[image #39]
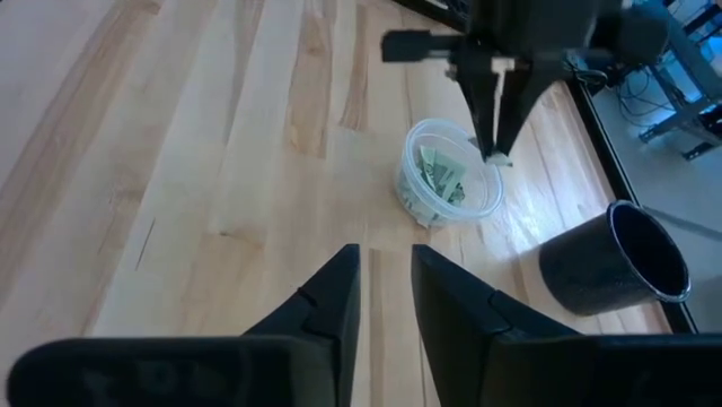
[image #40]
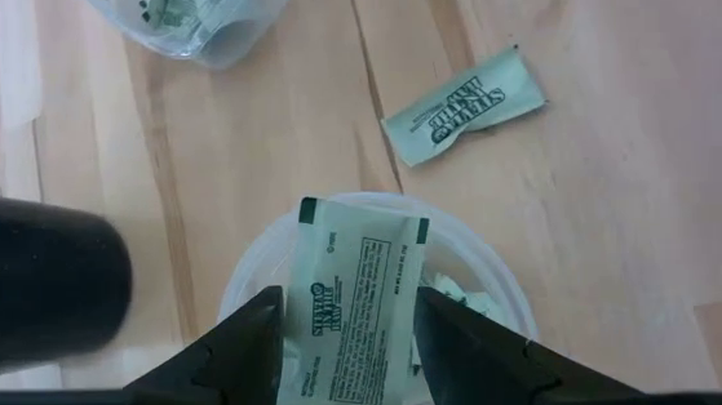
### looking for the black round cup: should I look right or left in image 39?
right

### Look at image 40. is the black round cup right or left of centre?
left

